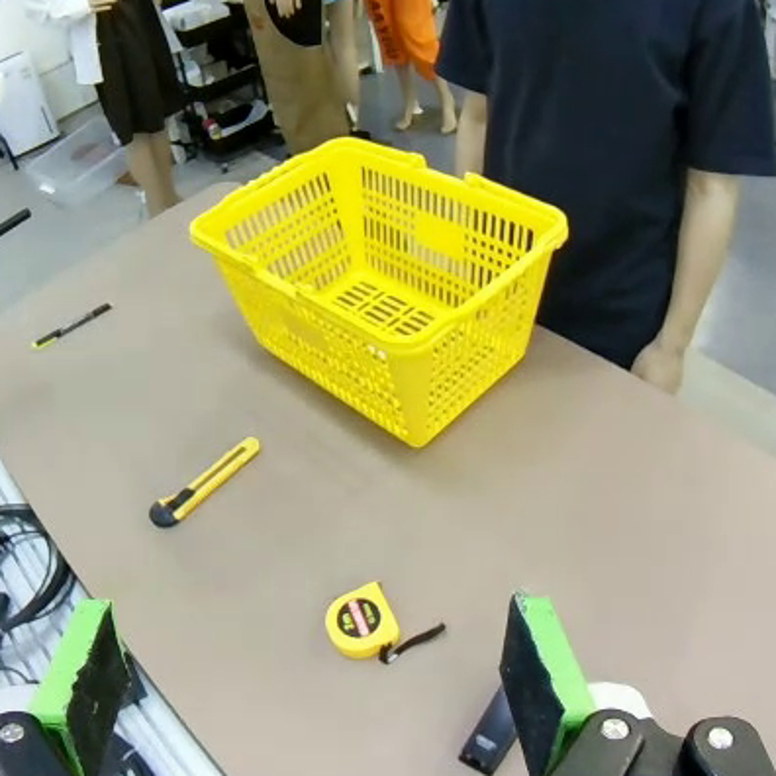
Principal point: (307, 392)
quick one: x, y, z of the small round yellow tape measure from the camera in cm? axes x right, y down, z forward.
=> (5.2, 19.8, 59.5)
